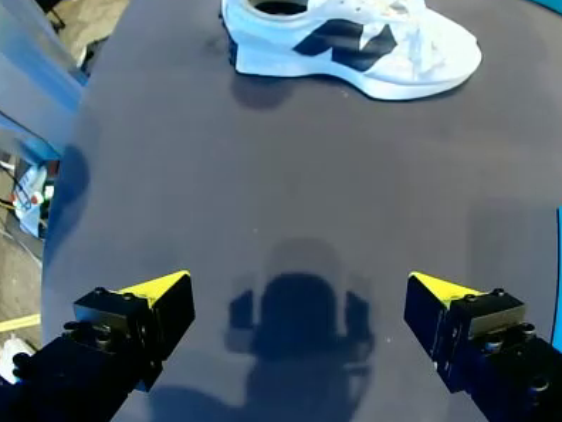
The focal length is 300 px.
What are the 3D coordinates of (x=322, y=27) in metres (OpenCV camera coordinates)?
(0.036, -0.161, 0.227)

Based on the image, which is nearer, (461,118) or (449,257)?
(449,257)

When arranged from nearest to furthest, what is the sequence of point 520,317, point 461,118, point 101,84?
point 520,317 < point 461,118 < point 101,84

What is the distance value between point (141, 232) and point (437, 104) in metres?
0.356

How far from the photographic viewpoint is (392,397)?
244mm

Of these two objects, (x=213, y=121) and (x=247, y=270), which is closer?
(x=247, y=270)

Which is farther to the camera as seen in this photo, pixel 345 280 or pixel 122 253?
pixel 122 253

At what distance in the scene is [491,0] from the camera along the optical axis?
309 mm

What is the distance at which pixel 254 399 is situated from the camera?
0.842 feet

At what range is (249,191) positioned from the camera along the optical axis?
0.957 ft

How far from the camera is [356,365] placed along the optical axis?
25.4cm

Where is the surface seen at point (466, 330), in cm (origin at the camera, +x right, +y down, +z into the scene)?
(5.3, 3.7, 7.1)

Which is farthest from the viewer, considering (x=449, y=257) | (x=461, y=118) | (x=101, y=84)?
(x=101, y=84)

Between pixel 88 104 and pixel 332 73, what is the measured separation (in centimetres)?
32.6

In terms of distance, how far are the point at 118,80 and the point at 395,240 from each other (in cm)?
39.2

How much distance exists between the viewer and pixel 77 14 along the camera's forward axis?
1.428 m

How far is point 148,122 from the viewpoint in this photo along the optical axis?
0.316 metres

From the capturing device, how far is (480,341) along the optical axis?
0.067 metres

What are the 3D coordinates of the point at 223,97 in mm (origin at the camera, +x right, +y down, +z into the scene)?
(-66, -125, 312)

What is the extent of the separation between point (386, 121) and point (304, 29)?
13.0 cm

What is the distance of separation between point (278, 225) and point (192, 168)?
0.356ft

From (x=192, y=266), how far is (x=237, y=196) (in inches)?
3.28

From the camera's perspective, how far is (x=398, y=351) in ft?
0.828
